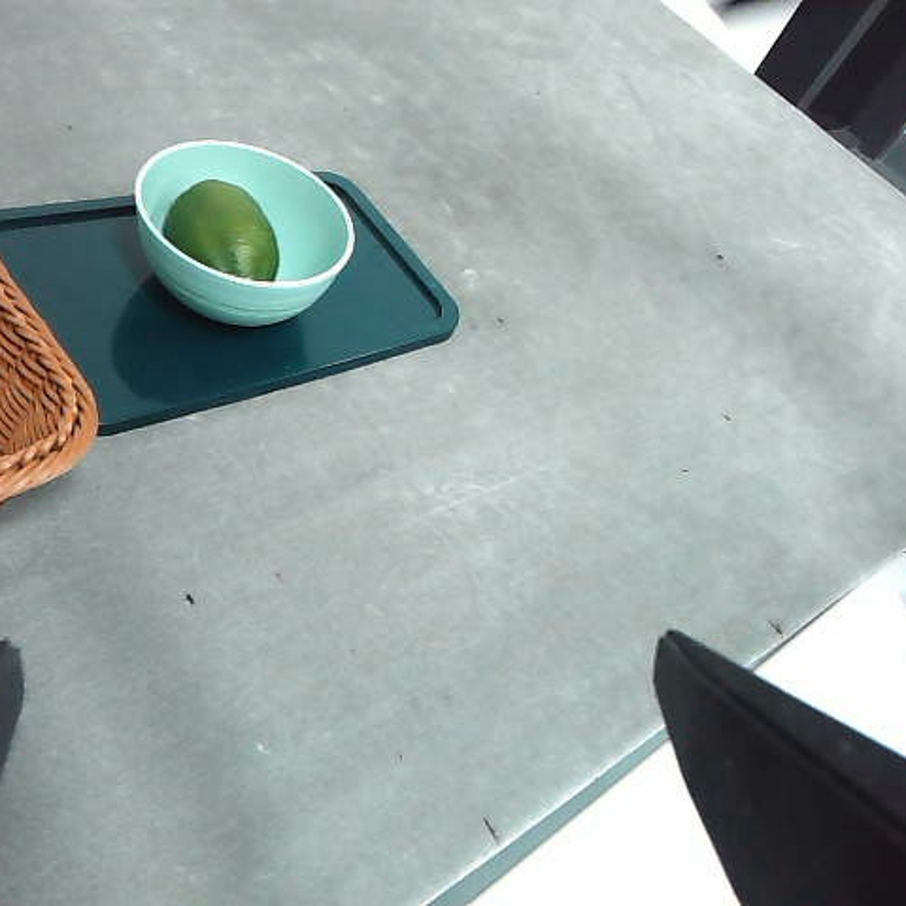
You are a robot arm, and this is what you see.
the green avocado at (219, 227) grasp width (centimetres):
6
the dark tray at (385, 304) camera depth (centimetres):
54
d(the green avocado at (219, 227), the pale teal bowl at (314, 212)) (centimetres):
7
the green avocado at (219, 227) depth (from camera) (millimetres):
458
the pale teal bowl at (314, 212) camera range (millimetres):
501
